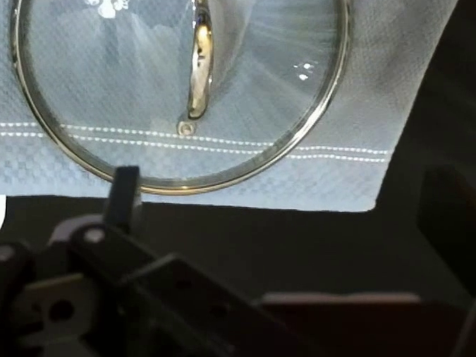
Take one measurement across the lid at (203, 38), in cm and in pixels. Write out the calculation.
Real span ≈ 25.7 cm
Edge pixels: (13, 38), (348, 38)
Span in pixels = 348 - 13 = 335 px
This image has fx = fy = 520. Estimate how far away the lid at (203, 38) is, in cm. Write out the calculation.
Depth = focal length * real span / span in pixels = 520 * 25.7 / 335 = 39.9 cm
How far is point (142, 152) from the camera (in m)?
0.433
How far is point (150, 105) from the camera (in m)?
0.415
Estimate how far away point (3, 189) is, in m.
0.424
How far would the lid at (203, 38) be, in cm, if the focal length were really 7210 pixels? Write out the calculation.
Depth = focal length * real span / span in pixels = 7210 * 25.7 / 335 = 553.1 cm
